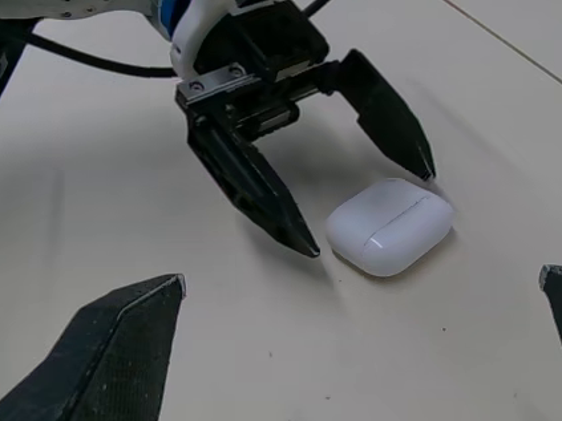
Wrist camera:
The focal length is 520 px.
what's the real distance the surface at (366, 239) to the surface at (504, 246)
0.060 metres

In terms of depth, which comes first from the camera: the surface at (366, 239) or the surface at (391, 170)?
the surface at (366, 239)

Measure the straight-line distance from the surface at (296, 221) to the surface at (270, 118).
0.062 metres

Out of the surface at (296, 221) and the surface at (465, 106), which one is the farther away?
the surface at (465, 106)

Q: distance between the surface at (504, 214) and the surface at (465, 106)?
0.099 metres

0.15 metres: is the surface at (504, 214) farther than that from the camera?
yep

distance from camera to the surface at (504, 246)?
0.213 metres

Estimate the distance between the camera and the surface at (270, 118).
0.244 metres

